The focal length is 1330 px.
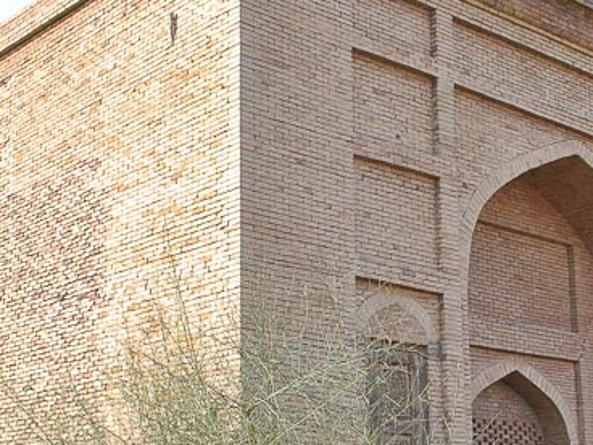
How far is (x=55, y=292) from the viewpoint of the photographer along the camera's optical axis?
10.8 metres

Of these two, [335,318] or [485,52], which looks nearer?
[335,318]

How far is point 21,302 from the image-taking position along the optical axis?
36.9ft

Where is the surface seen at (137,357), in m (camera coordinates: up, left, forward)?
(-0.85, 1.00, 8.52)

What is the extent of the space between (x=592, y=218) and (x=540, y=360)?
1.48 metres

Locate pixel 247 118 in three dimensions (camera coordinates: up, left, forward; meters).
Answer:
(0.71, 0.33, 9.25)

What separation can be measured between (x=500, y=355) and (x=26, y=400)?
13.2 ft

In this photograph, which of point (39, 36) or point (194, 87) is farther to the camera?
point (39, 36)

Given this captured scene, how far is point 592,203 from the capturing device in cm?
1230

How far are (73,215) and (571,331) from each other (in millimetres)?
4792

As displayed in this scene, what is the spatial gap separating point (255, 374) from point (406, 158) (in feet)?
9.63

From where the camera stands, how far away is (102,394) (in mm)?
9987

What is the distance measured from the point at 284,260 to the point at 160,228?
3.58 ft

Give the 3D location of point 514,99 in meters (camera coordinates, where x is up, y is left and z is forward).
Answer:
(1.06, -1.86, 11.27)

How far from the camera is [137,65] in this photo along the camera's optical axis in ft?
34.3

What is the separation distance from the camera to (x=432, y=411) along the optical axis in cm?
987

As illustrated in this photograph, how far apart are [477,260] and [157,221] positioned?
327 cm

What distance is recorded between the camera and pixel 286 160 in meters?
9.38

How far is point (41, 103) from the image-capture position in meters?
11.6

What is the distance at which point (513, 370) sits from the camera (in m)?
11.7
